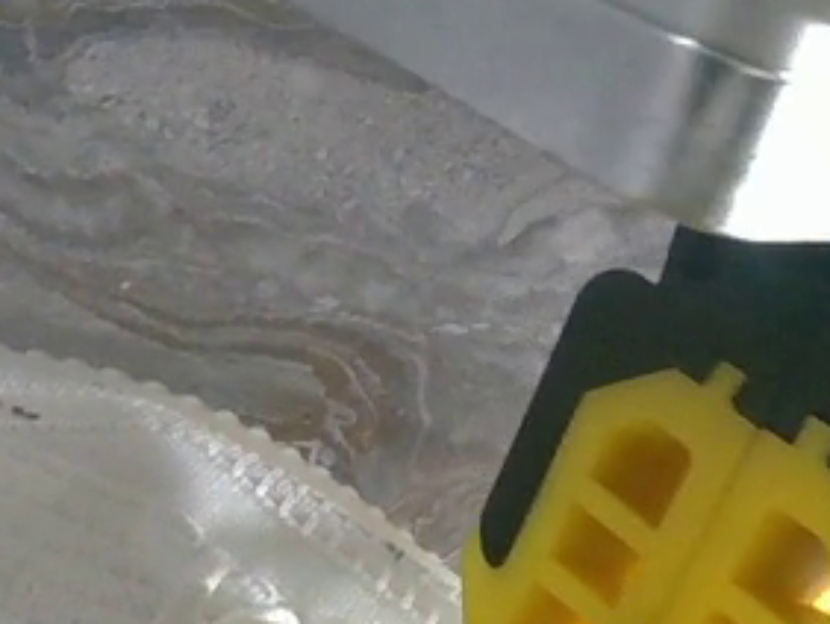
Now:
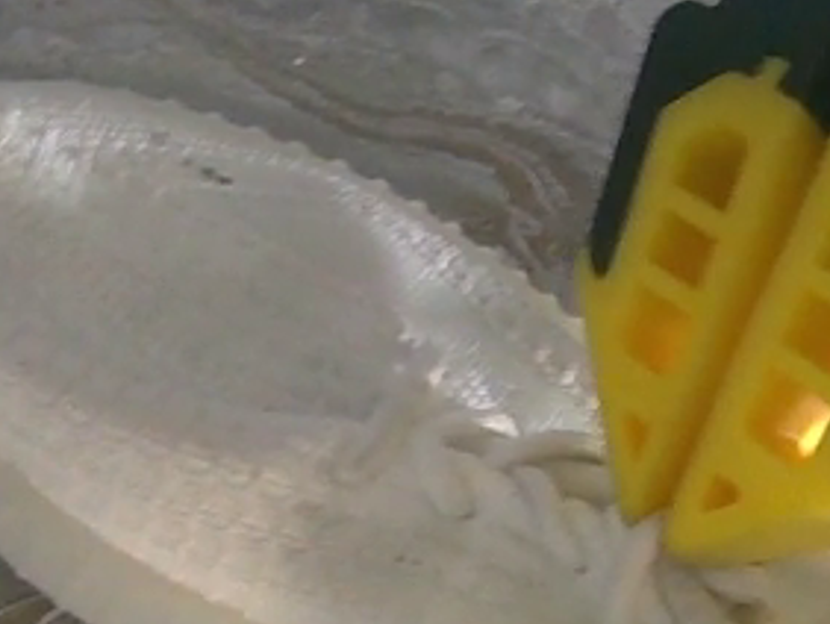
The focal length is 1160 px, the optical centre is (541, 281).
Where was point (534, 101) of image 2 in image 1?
[350, 298]
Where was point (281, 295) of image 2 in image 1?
[86, 516]
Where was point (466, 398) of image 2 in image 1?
[254, 595]
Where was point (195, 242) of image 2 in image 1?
[6, 476]
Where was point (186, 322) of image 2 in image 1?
out of view
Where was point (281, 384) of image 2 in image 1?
[87, 597]
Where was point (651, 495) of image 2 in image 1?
moved
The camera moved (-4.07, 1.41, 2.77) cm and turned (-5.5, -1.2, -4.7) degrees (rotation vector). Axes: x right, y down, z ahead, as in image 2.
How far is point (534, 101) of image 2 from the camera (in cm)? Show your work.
In image 1: (350, 298)
Lens distortion: small
With the camera's turn undone = (350, 298) rotated by (5.5, 1.2, 4.7) degrees = (378, 172)
Parallax in x = 378 - 534 = -156 px
Pixels from centre = 378 - 541 = -163 px
Depth = (focal length * move right - pixels from centre * move ahead) / parallax = (1160 * (-4.07) - (-163) * 2.77) / (-156) = (-4721.2 - (-451.51)) / (-156) = -4269.69 / (-156) = 27.4 cm
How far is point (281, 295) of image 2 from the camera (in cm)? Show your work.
In image 1: (86, 516)
Lens distortion: small
With the camera's turn undone = (86, 516) rotated by (5.5, 1.2, 4.7) degrees = (107, 365)
Parallax in x = 107 - 281 = -174 px
Pixels from centre = 107 - 541 = -434 px
Depth = (focal length * move right - pixels from centre * move ahead) / parallax = (1160 * (-4.07) - (-434) * 2.77) / (-174) = (-4721.2 - (-1202.18)) / (-174) = -3519.02 / (-174) = 20.2 cm
